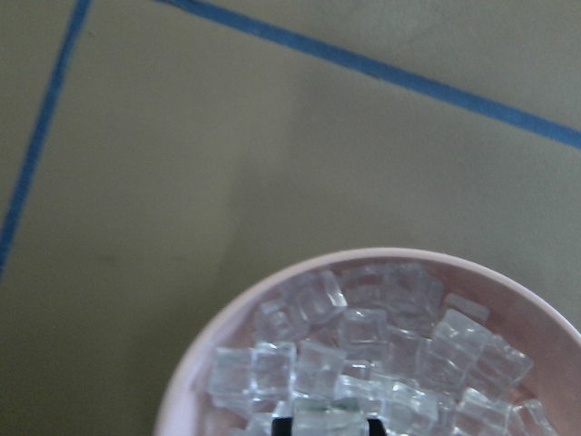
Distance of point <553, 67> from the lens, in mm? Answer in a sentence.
Seen from the camera, point <553, 67> lies at a depth of 260 millimeters.
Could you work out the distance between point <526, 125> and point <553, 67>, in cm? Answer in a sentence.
The 3D distance between point <526, 125> and point <553, 67> comes to 3.9 centimeters.
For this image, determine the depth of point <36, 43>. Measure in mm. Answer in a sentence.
Seen from the camera, point <36, 43> lies at a depth of 277 millimeters.
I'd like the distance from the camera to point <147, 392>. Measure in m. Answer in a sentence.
In this image, the depth of point <147, 392> is roughly 0.277 meters.
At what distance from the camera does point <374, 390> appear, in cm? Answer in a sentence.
Looking through the camera, point <374, 390> is about 20.8 centimeters away.
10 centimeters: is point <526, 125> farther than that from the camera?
Yep.
